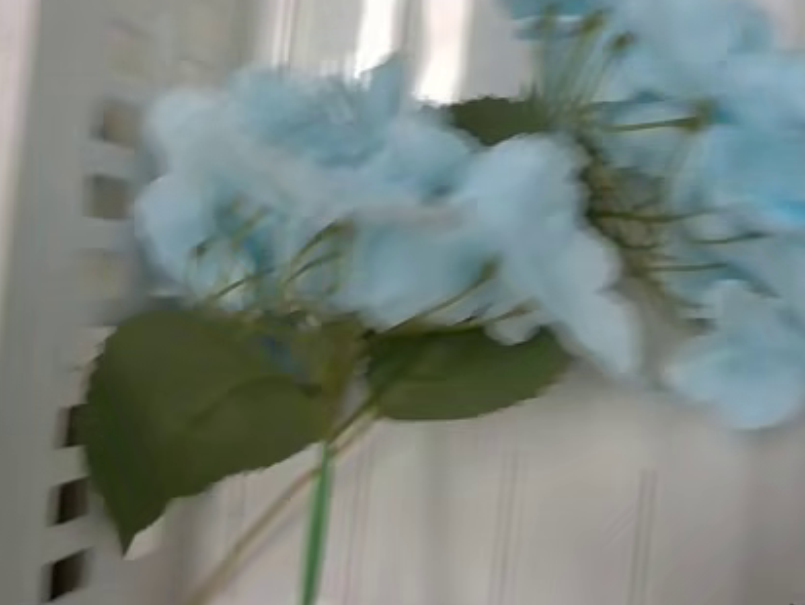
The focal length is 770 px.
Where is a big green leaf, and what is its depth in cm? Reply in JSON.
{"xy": [158, 410], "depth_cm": 23.9}
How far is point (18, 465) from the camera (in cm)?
23.3
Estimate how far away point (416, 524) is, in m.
0.296
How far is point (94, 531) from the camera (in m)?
0.268
